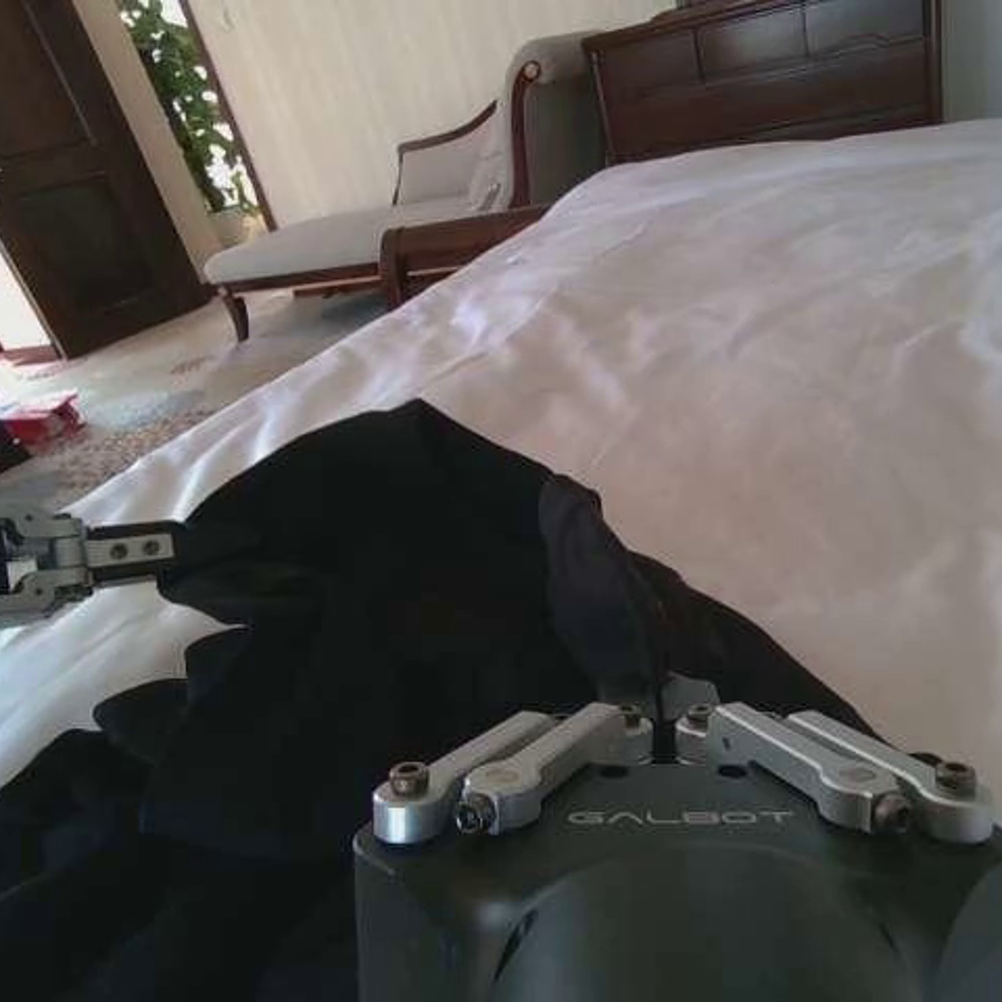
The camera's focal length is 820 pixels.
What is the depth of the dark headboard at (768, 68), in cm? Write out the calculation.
Actual size ≈ 112.2 cm
Edges: (598, 88), (940, 49)
Apparent size = √((940 − 598)² + (88 − 49)²) = 344 px
Distance from the camera = focal length × actual size / apparent size = 820 × 112.2 / 344 = 267.5 cm
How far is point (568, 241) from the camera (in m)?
1.031
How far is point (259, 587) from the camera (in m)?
0.317
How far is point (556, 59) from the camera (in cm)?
271.6
